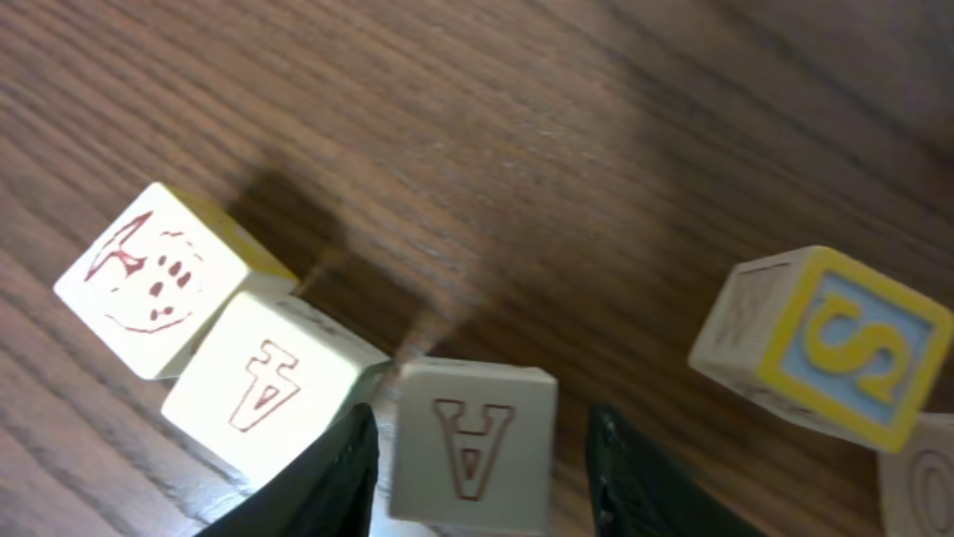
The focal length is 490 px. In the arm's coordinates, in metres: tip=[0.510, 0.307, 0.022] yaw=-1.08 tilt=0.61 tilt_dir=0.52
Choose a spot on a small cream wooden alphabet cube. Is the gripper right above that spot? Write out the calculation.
Small cream wooden alphabet cube: at (474, 407)
Where the gripper would land: (471, 444)
Error right in the picture ≈ 0.001 m
Error up in the picture ≈ 0.008 m
Picture right, in the arm's axes = (cos(yaw), sin(yaw)) = (cos(-1.08), sin(-1.08)) = (0.471, -0.882)
Picture up, in the arm's axes = (-sin(yaw), cos(yaw)) = (0.882, 0.471)
Move = error right * picture right + error up * picture up = 0.001 * (0.471, -0.882) + 0.008 * (0.882, 0.471) = (0.008, 0.003) m
New position = tip + move = (0.510, 0.307) + (0.008, 0.003) = (0.518, 0.310) m
Length of the move = sqrt(0.008^2 + 0.003^2) = 0.009 m
Lined up (within 0.02 m)? 0.009 < 0.02, so yes
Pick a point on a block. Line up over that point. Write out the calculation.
Block: at (146, 285)
Where the gripper would land: (471, 444)
Error right in the picture ≈ -0.065 m
Error up in the picture ≈ 0.030 m
Picture right, in the arm's axes = (cos(yaw), sin(yaw)) = (cos(-1.08), sin(-1.08)) = (0.471, -0.882)
Picture up, in the arm's axes = (-sin(yaw), cos(yaw)) = (0.882, 0.471)
Move = error right * picture right + error up * picture up = -0.065 * (0.471, -0.882) + 0.030 * (0.882, 0.471) = (-0.004, 0.071) m
New position = tip + move = (0.510, 0.307) + (-0.004, 0.071) = (0.506, 0.378) m
Length of the move = sqrt((-0.004)^2 + 0.071^2) = 0.071 m
Lined up already (within 0.02 m)? 0.071 >= 0.02, so no
